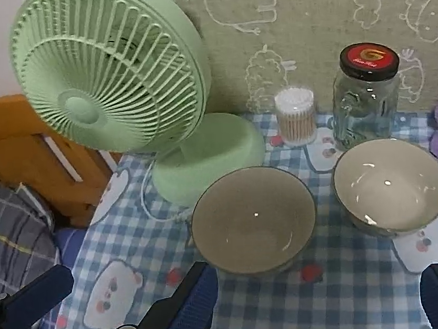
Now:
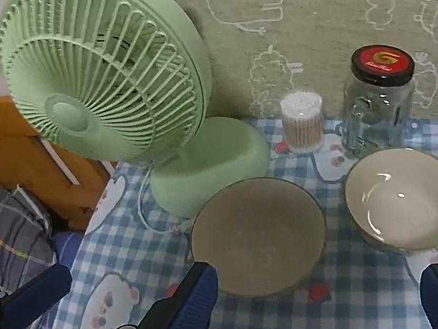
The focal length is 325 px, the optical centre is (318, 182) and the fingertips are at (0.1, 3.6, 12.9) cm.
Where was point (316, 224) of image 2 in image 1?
[308, 211]
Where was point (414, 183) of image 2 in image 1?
[399, 171]
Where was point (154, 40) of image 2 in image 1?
[159, 41]
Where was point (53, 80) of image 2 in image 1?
[67, 77]
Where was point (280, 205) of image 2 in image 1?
[274, 193]
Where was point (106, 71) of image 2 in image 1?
[117, 68]
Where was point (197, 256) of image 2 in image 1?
[197, 242]
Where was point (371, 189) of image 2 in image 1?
[359, 177]
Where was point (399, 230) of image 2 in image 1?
[386, 215]
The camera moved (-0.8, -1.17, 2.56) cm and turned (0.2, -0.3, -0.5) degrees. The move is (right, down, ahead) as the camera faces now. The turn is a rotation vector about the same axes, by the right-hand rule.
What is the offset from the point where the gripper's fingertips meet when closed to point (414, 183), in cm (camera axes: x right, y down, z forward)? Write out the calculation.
In image 1: (399, 171)
Lens distortion: too large to triangulate
Depth by eye ≈ 35.3 cm
Right of the camera ≈ 10.7 cm
Down from the camera ≈ 0.1 cm
From the fingertips = (right, down, depth) - fingertips = (10.7, 0.1, 35.3) - (0.1, 3.6, 12.9) = (10.6, -3.5, 22.4) cm
Is that point where the fingertips would close? no
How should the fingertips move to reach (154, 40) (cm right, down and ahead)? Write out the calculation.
In image 1: (159, 41)
Lens distortion: too large to triangulate
Depth by eye ≈ 17.4 cm
Right of the camera ≈ -10.5 cm
Down from the camera ≈ -9.0 cm
From the fingertips = (right, down, depth) - fingertips = (-10.5, -9.0, 17.4) - (0.1, 3.6, 12.9) = (-10.6, -12.6, 4.5) cm
Is that point where the fingertips would close? no
